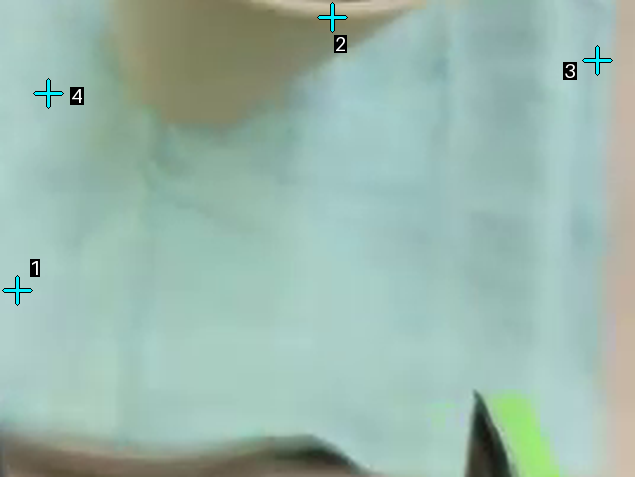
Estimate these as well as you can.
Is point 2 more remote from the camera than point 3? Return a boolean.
False
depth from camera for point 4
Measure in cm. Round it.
29
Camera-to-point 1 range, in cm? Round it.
28
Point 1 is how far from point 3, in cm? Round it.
25
